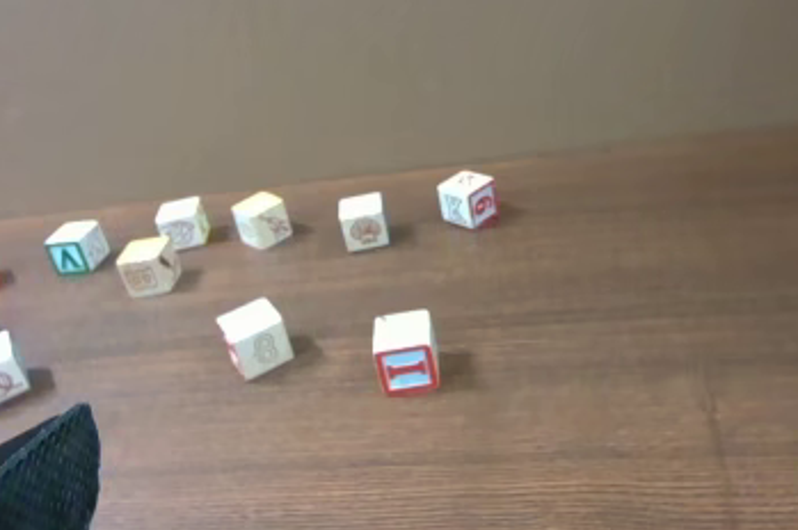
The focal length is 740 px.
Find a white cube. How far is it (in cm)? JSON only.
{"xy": [252, 330], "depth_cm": 40.9}
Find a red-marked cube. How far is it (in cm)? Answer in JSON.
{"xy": [405, 346], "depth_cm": 37.4}
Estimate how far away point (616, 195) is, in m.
0.543
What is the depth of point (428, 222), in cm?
55.2
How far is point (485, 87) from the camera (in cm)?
61.4
